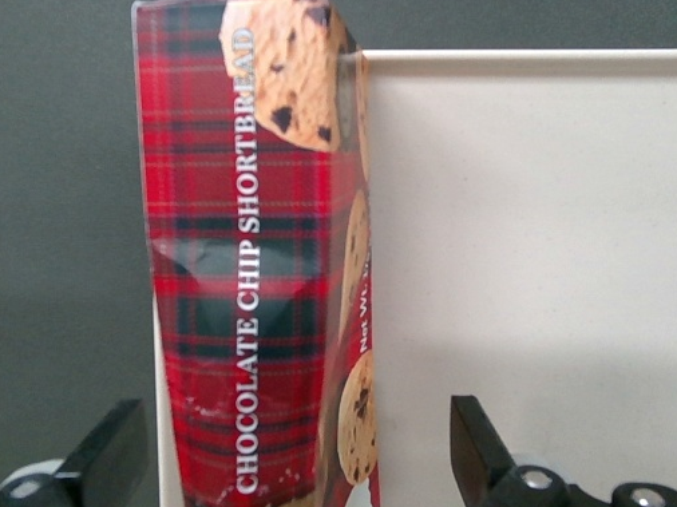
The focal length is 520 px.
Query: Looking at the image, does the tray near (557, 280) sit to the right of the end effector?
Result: Yes
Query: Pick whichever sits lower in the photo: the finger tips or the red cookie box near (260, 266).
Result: The finger tips.
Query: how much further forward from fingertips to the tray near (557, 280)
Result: Approx. 27 millimeters.
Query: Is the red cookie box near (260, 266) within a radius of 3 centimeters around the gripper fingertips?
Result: No
